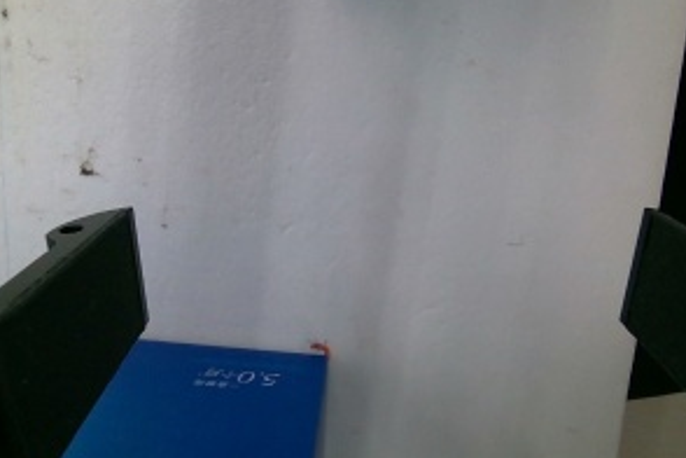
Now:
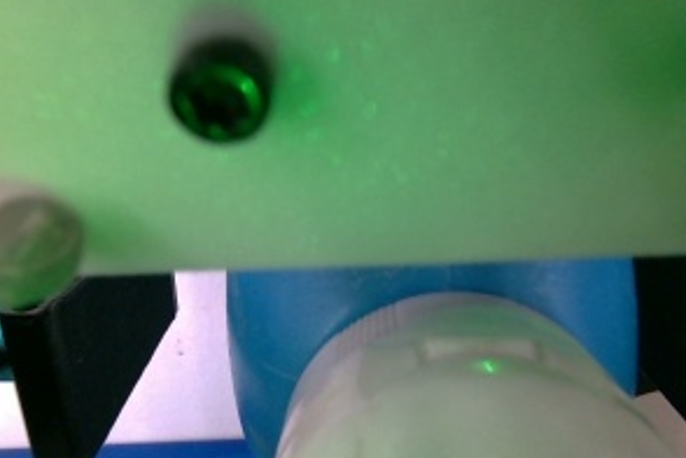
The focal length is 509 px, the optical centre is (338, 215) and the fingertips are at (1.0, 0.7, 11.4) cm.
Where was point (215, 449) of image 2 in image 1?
[188, 351]
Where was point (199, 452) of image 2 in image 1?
[166, 352]
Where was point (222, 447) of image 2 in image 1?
[197, 350]
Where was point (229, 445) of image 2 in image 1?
[205, 350]
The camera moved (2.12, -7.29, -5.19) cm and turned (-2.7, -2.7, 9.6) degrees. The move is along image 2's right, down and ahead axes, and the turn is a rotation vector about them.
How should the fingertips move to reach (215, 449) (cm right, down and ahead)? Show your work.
In image 1: (188, 351)
Lens distortion: small
With the camera's turn undone = (188, 351) rotated by (2.7, 2.7, -9.6) degrees = (237, 345)
Disparity in y = 345 - 449 = -104 px
Pixels from centre = 345 - 215 = 130 px
Depth = (focal length × move down - pixels from centre × move ahead) / disparity = (509 × (-7.29) - 130 × (-5.19)) / (-104) = (-3710.61 - (-674.7)) / (-104) = -3035.91 / (-104) = 29.2 cm
Right of the camera ≈ -7.1 cm
Down from the camera ≈ 13.6 cm
Offset = (right, down, depth) - fingertips = (-7.1, 13.6, 29.2) - (1.0, 0.7, 11.4) = (-8.1, 12.9, 17.8) cm
Would the fingertips close on that exact spot? no
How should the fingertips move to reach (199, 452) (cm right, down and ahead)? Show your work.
In image 1: (166, 352)
Lens distortion: small
With the camera's turn undone = (166, 352) rotated by (2.7, 2.7, -9.6) degrees = (217, 349)
Disparity in y = 349 - 452 = -103 px
Pixels from centre = 349 - 215 = 134 px
Depth = (focal length × move down - pixels from centre × move ahead) / disparity = (509 × (-7.29) - 134 × (-5.19)) / (-103) = (-3710.61 - (-695.46)) / (-103) = -3015.15 / (-103) = 29.3 cm
Right of the camera ≈ -8.1 cm
Down from the camera ≈ 13.8 cm
Offset = (right, down, depth) - fingertips = (-8.1, 13.8, 29.3) - (1.0, 0.7, 11.4) = (-9.1, 13.1, 17.9) cm
Would the fingertips close on that exact spot? no
